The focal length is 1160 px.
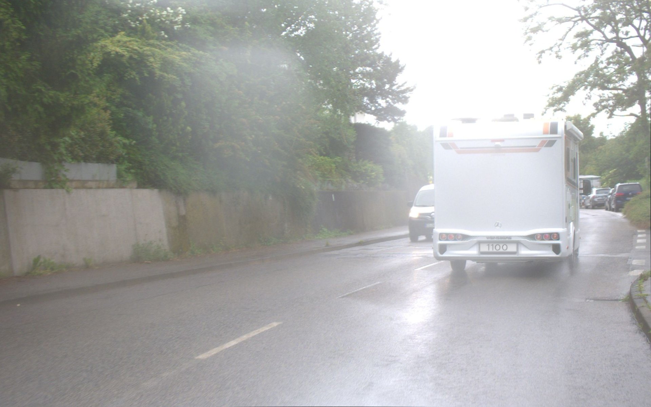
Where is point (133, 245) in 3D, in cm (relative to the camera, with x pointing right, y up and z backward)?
(-382, -93, -2341)

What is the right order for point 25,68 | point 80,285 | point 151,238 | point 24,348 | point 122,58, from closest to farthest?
point 24,348
point 25,68
point 80,285
point 151,238
point 122,58

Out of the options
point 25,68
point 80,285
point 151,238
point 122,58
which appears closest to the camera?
point 25,68

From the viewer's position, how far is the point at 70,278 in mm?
18684

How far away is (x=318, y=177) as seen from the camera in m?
33.4

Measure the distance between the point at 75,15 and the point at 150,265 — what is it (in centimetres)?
548

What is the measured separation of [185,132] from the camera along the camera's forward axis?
2601 cm

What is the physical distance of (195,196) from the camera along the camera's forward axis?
2689cm

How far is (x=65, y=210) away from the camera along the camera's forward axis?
68.6 ft

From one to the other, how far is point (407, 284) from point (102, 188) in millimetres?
7106

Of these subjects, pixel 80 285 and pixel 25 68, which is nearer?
pixel 25 68

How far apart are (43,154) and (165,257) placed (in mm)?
6791

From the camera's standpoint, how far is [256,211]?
30.8 m

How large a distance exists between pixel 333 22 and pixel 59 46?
14.0 metres

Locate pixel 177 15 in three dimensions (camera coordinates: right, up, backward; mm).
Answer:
(-3376, 4249, -26980)

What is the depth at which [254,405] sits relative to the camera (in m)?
8.32

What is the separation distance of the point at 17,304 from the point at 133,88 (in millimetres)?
11422

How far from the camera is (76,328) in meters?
12.8

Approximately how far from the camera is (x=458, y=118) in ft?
68.4

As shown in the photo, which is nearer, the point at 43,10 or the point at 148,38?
the point at 43,10

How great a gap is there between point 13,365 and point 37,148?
1125 cm

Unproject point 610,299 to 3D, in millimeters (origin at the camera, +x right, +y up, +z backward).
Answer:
(3899, -1352, -15787)

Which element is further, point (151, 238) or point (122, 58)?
point (122, 58)
